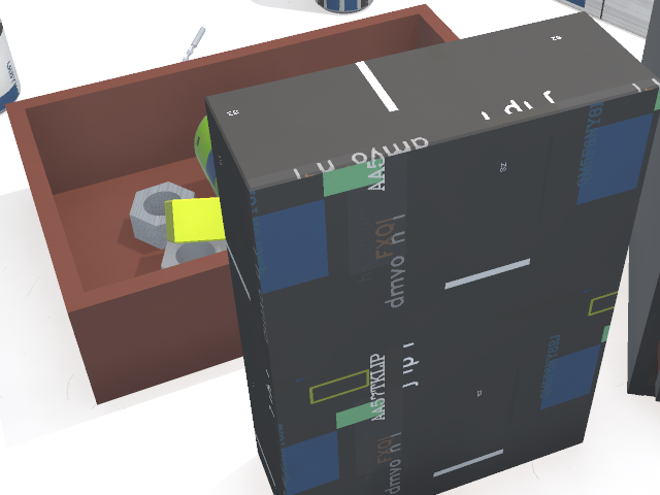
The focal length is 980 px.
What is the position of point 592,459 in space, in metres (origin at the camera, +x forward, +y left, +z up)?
(0.512, -0.138, -0.111)

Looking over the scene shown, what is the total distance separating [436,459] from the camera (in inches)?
18.80

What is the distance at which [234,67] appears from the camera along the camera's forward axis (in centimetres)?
67.2

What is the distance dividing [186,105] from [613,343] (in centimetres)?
32.4

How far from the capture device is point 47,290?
0.619m

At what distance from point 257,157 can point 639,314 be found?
281 millimetres

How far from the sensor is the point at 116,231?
2.140 ft

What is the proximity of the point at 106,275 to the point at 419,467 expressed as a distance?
0.821 feet

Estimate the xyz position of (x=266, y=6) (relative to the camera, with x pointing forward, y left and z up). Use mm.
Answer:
(865, 56, 211)

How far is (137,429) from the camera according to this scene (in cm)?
53.8

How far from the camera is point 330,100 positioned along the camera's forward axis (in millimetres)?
363

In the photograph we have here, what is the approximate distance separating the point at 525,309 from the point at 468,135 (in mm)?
109

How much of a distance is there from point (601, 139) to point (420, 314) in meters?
0.100

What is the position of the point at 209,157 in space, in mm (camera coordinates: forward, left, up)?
(630, 76, 57)

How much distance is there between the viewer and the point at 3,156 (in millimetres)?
721

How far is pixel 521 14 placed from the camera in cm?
84.1

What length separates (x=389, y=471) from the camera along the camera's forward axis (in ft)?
1.541

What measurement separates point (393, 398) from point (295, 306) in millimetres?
85
